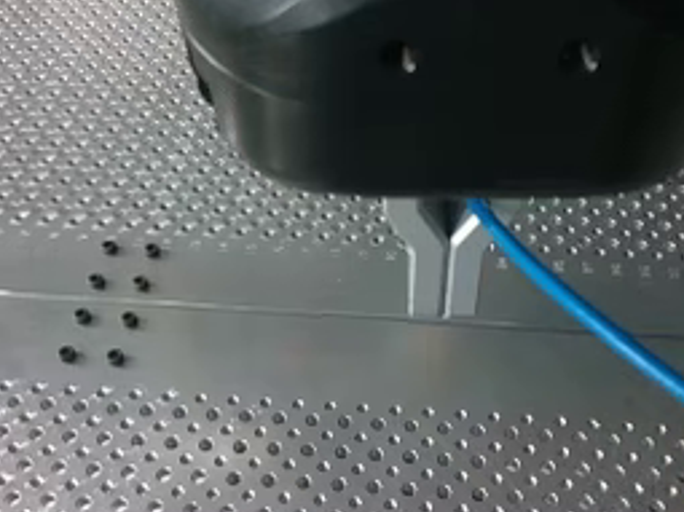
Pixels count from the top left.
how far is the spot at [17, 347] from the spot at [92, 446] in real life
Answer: 0.093 meters
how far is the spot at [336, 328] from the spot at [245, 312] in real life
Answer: 0.063 meters
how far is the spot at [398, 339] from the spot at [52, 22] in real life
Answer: 0.466 meters
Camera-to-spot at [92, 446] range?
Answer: 0.485 meters
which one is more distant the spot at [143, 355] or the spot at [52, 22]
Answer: The spot at [52, 22]
